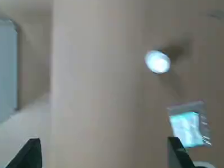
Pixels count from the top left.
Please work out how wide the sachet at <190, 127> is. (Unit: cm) 9.5
